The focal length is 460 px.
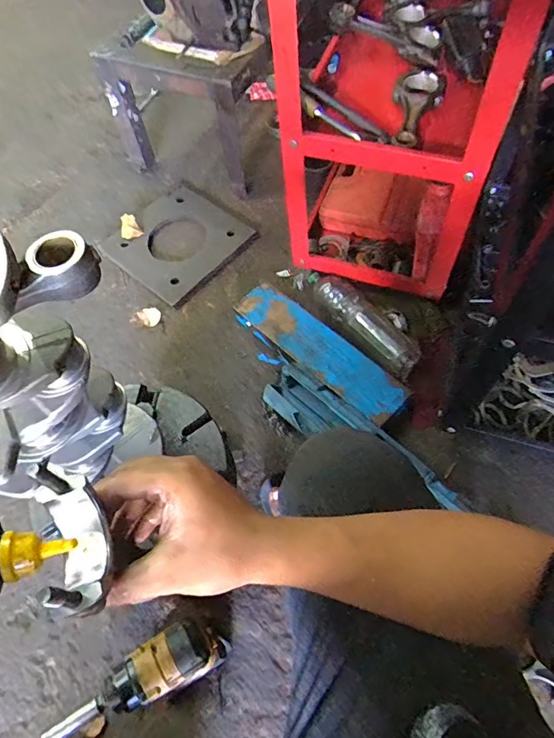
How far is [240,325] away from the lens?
1051 mm

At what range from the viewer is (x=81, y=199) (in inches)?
49.37

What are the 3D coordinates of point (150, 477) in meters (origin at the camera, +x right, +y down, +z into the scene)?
(-0.084, 0.072, 0.307)

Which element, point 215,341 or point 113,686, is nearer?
point 113,686

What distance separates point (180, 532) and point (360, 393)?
680 mm

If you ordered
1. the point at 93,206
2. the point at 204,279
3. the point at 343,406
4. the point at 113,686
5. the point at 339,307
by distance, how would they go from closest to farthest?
the point at 113,686, the point at 343,406, the point at 339,307, the point at 204,279, the point at 93,206

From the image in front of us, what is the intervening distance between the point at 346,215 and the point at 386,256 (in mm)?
165

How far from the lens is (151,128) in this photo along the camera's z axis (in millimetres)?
1486

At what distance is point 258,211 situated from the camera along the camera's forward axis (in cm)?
123.6

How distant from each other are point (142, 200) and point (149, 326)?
0.421 m

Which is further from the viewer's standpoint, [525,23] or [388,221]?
[388,221]

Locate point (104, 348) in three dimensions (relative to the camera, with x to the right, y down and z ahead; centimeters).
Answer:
(-38.7, -4.5, 104.0)

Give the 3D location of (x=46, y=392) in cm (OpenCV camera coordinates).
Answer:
(-21.4, 2.2, 43.1)

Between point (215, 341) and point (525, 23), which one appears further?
point (215, 341)

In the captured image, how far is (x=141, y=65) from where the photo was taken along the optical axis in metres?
1.036

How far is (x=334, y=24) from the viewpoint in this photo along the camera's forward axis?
34.68 inches

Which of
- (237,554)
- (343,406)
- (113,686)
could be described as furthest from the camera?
(343,406)

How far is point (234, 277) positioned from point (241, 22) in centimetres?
53.5

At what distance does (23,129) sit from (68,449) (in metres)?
1.228

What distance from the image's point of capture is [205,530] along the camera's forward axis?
0.299 metres

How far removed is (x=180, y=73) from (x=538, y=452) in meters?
1.058

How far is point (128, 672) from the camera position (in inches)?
22.26

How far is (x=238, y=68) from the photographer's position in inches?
39.03
